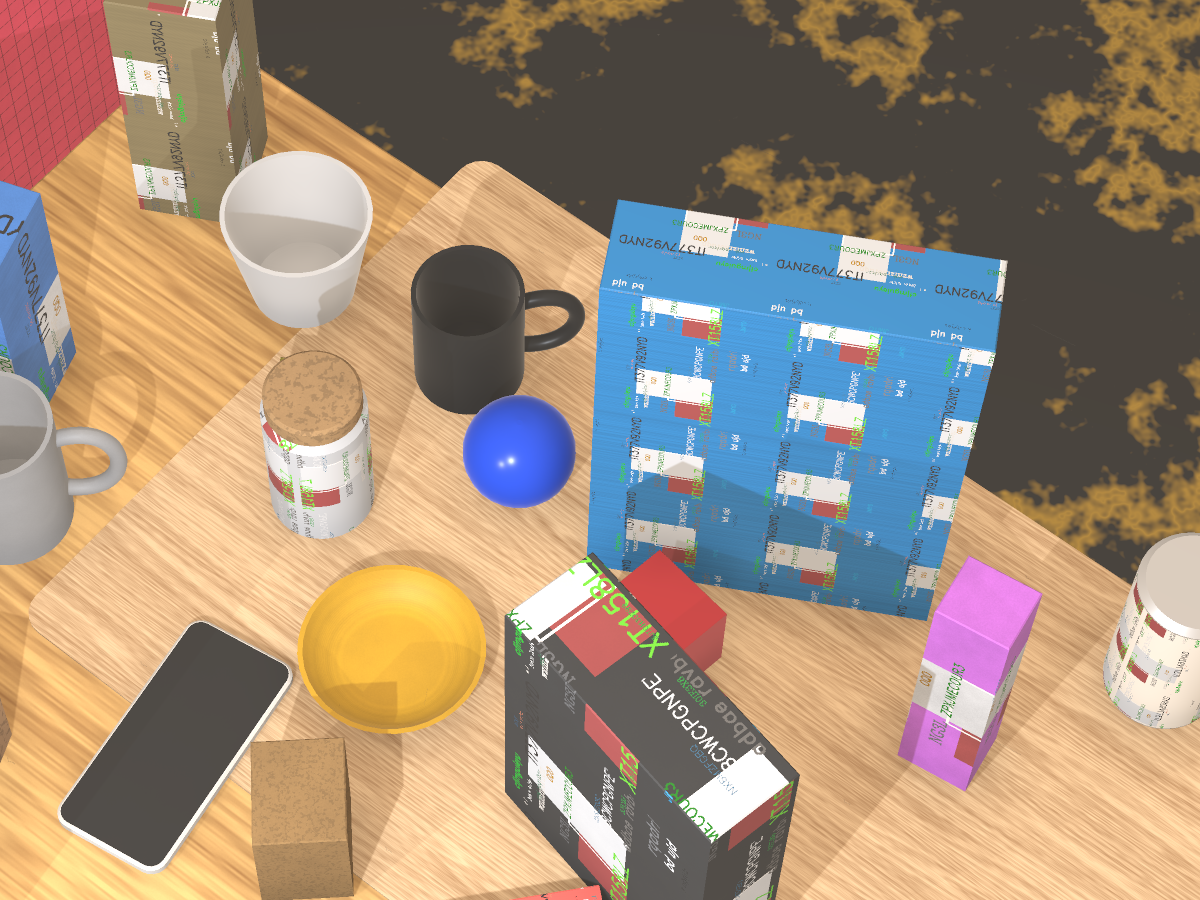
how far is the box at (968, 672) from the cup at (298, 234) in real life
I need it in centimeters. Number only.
54
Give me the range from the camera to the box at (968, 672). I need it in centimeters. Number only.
164
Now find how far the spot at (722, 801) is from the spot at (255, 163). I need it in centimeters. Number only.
56
